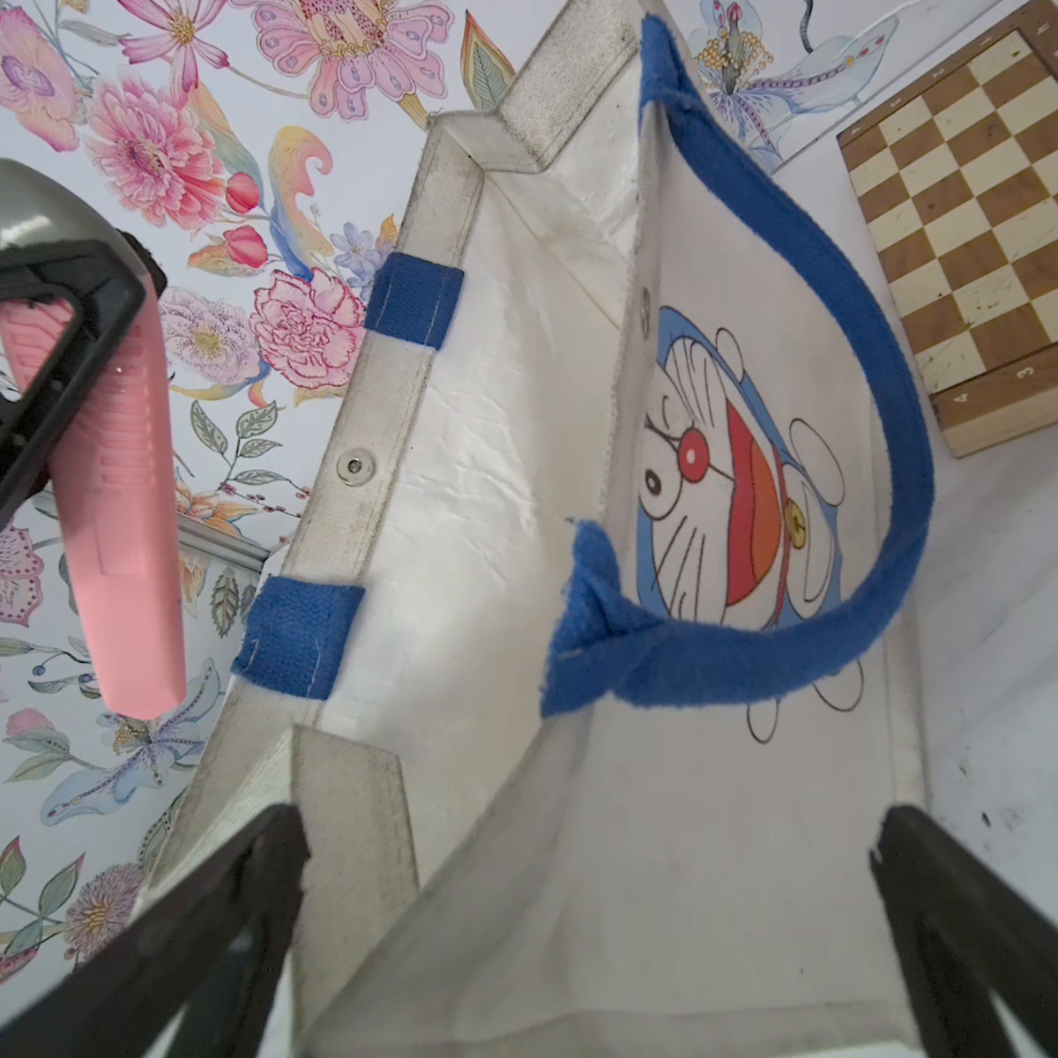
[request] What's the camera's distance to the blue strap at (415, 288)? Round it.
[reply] About 27 cm.
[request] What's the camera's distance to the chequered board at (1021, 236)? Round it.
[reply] About 29 cm.
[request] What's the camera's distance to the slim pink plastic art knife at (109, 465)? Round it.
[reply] About 17 cm.
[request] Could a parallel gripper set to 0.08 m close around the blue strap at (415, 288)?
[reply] Yes.
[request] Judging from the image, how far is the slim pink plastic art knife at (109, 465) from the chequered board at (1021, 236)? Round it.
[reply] About 38 cm.
